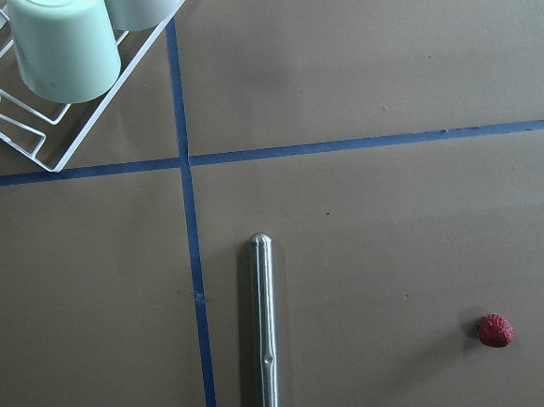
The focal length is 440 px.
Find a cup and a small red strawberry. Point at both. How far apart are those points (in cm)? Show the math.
Cup: pixel (67, 50), depth ≈ 29.6 cm
Small red strawberry: pixel (496, 333), depth ≈ 41.7 cm
Difference across the image ≈ 43.0 cm
Depth difference = 41.7 - 29.6 = 12.1 cm
Distance = √(difference across the image² + depth difference²) = √(43.0² + 12.1²) = 44.7 cm
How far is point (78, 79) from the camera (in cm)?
31.7
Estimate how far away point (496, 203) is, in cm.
44.5
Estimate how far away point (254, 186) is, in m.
0.431
